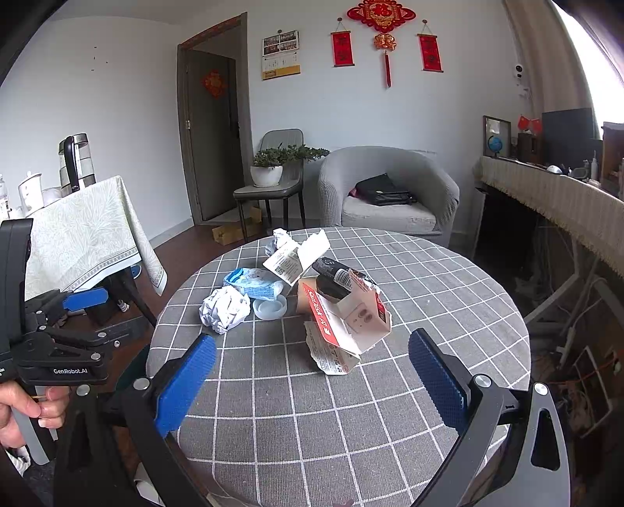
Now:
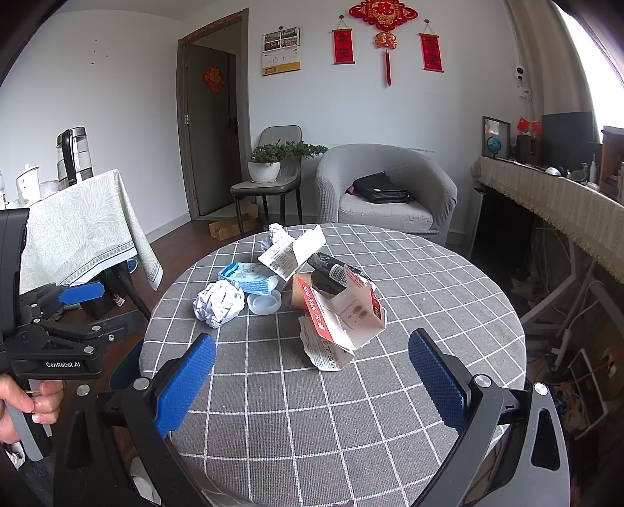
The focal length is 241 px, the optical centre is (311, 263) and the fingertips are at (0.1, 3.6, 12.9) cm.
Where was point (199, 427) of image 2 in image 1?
[207, 432]
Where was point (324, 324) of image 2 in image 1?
[330, 328]
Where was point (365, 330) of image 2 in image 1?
[371, 334]
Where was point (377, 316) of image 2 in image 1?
[382, 320]
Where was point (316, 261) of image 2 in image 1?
[321, 266]
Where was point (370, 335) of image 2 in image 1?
[376, 339]
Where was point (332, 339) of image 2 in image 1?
[337, 343]
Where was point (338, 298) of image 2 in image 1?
[343, 303]
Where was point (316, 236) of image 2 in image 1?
[321, 240]
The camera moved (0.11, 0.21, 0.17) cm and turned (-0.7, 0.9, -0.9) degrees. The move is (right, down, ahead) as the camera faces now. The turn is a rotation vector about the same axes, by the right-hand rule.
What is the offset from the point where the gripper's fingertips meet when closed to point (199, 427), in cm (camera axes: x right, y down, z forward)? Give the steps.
In image 1: (207, 432)
Lens distortion: too large to triangulate
Estimated depth ≈ 13.9 cm
Right of the camera ≈ -8.7 cm
Down from the camera ≈ 12.7 cm
From the fingertips = (right, down, depth) - fingertips = (-8.7, 12.7, 13.9) - (0.1, 3.6, 12.9) = (-8.8, 9.1, 1.0) cm
Between the fingers? no
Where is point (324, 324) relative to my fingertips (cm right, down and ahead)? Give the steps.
In image 1: (330, 328)
Lens distortion: small
Corrected for the turn = (330, 328) rotated by (0.7, -0.9, 0.9) degrees = (325, 325)
Disparity in x = 325 - 324 = 1 px, too small to triangulate
Estimated depth ≈ 18.3 cm
Right of the camera ≈ 1.0 cm
Down from the camera ≈ 4.8 cm
From the fingertips = (right, down, depth) - fingertips = (1.0, 4.8, 18.3) - (0.1, 3.6, 12.9) = (0.9, 1.2, 5.4) cm
Between the fingers? no
